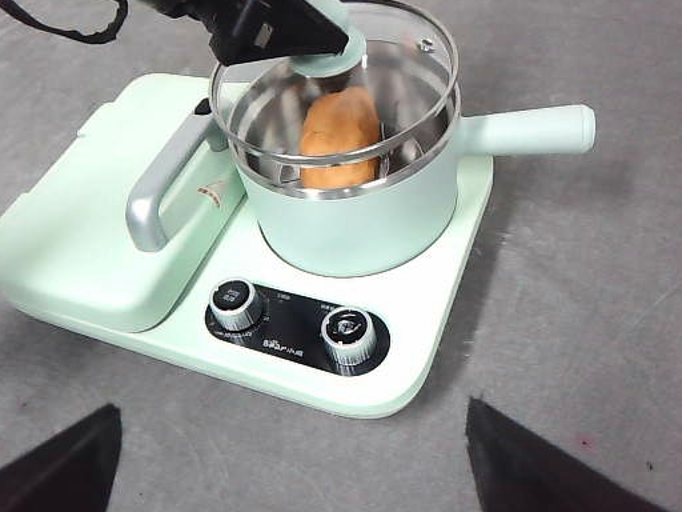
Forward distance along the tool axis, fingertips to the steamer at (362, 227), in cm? 26.5 cm
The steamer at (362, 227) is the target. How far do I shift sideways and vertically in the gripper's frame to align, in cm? right by 4.4 cm; down by 3.6 cm
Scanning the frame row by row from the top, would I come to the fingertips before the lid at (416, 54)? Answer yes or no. no
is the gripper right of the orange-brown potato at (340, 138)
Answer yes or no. no
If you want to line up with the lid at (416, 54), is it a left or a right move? right
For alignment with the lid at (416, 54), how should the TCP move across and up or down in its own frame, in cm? right by 8.4 cm; up by 6.6 cm
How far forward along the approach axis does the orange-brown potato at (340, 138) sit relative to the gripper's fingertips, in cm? 29.5 cm
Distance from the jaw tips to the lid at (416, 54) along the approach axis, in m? 0.334 m
